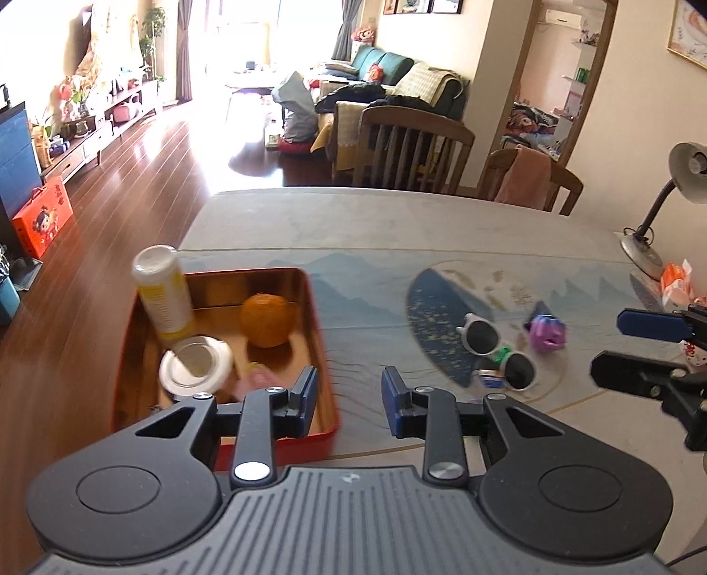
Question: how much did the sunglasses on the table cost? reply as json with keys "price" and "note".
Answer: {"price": null, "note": "can't tell the price from a photo"}

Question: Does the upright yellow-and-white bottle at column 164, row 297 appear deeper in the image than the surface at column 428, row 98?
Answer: Nope

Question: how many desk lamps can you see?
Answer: there's one desk lamp, on the right.

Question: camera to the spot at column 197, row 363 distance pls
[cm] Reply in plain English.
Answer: The range from the camera to the spot at column 197, row 363 is 28.0 cm.

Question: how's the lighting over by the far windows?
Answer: very bright and overexposed

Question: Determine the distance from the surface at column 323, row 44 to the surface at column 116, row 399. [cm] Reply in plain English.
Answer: distance from the surface at column 323, row 44 to the surface at column 116, row 399 is roughly 495.3 cm

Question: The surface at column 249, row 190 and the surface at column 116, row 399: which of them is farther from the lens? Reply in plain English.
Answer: From the camera's viewpoint, the farther of the surface at column 249, row 190 and the surface at column 116, row 399 is the surface at column 249, row 190.

